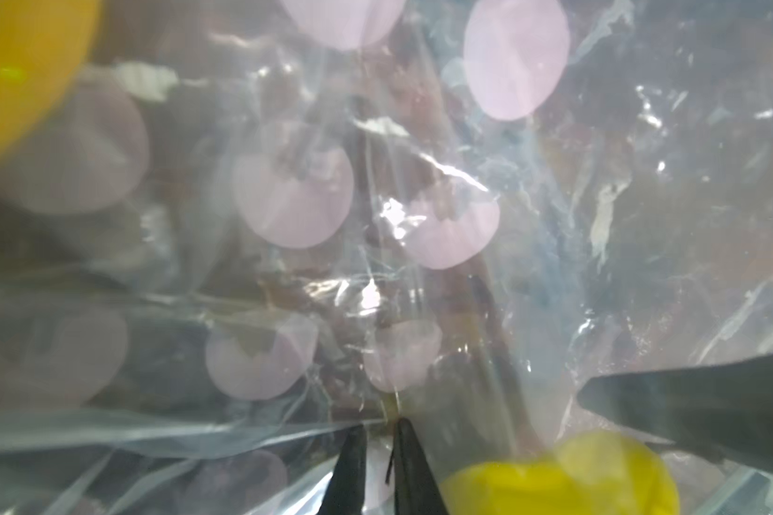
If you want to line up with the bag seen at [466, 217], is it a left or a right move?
The bag seen at [466, 217]? right.

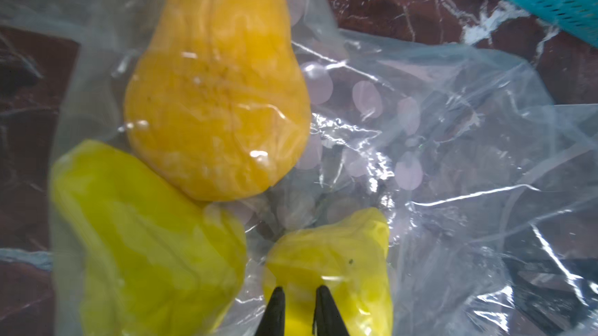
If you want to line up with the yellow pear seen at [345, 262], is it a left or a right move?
The yellow pear seen at [345, 262]? right.

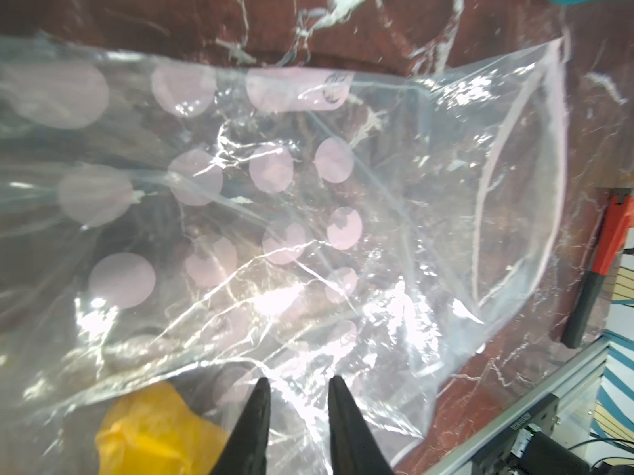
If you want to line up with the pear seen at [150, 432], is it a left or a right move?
The pear seen at [150, 432]? left.

